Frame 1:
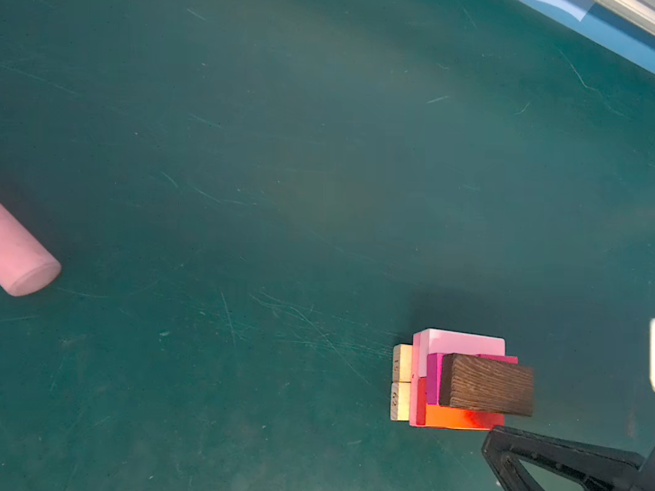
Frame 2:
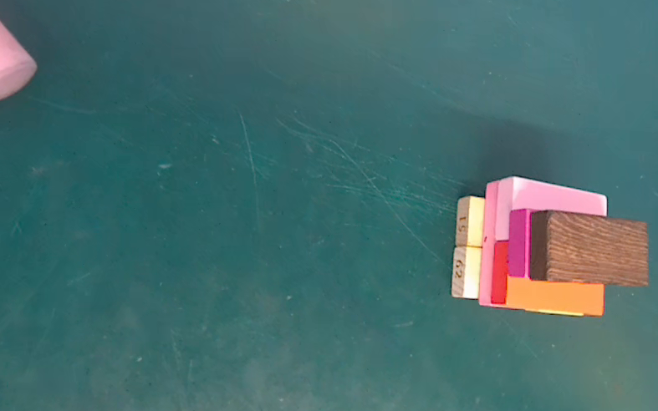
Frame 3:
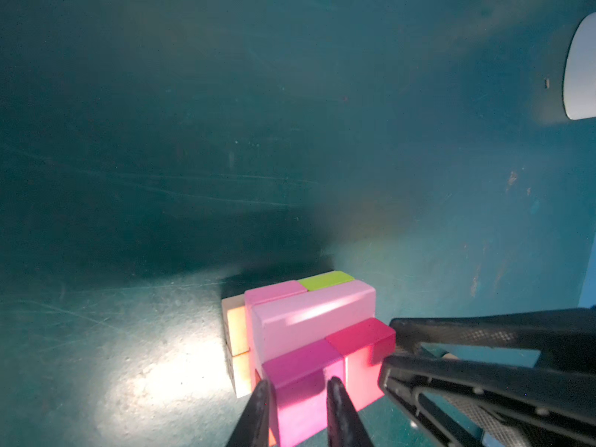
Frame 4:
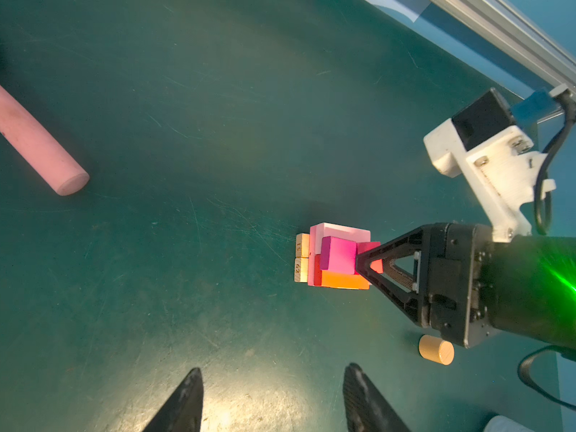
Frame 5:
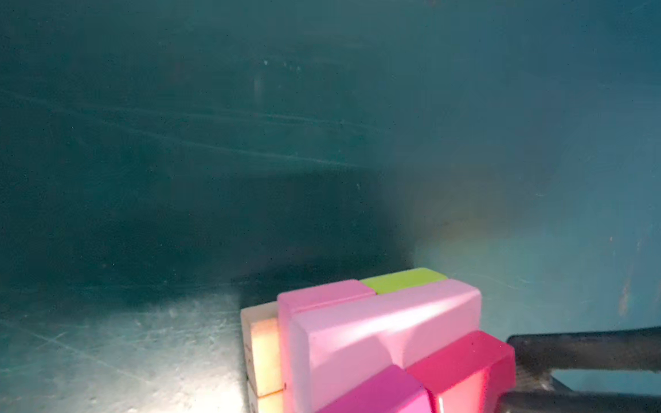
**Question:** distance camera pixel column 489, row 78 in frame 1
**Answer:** Roughly 15.2 in

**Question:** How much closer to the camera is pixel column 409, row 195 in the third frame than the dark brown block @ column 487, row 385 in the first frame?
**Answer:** 1.5 in

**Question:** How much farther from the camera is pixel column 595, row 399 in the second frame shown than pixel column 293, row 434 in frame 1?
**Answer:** 2.0 in

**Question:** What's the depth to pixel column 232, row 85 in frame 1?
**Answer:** Roughly 12.7 in

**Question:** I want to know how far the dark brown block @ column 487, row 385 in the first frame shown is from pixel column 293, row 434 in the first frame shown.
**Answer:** Roughly 5.0 in

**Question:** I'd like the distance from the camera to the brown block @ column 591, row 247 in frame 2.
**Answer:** Roughly 9.4 in

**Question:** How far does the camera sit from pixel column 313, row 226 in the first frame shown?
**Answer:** Roughly 12.1 in

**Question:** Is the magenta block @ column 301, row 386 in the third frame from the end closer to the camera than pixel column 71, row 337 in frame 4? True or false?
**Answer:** True

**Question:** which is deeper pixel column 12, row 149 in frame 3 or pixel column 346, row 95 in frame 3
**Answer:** Pixel column 346, row 95 in frame 3

